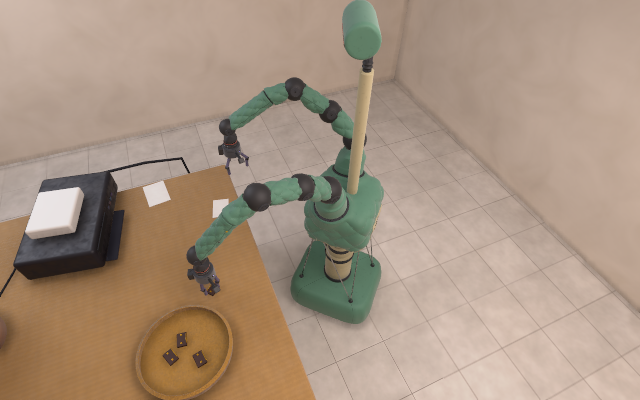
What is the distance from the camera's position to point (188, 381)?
4.460 feet

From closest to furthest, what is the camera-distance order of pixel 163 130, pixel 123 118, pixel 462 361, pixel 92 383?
pixel 92 383, pixel 462 361, pixel 123 118, pixel 163 130

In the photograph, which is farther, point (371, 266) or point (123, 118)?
point (123, 118)

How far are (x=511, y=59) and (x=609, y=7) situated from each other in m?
0.711

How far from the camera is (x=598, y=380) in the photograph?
2138mm

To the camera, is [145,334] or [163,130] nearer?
[145,334]

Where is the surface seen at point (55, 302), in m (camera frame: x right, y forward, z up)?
(-1.112, 1.558, -0.431)

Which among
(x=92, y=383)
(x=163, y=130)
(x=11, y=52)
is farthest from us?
(x=163, y=130)

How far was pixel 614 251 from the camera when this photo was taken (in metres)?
2.459

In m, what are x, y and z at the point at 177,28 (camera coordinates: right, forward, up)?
(-1.148, 2.986, 1.382)

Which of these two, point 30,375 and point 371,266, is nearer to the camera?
point 30,375

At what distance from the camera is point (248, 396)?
1.337 m

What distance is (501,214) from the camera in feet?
9.697

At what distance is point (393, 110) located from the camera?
3866mm

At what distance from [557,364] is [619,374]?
347mm

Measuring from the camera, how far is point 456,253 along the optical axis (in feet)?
8.852

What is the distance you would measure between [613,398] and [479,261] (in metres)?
1.019

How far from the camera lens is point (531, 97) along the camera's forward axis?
270.3 centimetres

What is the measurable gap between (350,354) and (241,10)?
9.113 feet

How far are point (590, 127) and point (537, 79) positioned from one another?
49.8cm

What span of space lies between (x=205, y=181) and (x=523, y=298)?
7.125 ft

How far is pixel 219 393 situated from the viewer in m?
1.342

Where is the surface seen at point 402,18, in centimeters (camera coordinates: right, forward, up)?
(83.9, 376.9, 184.6)
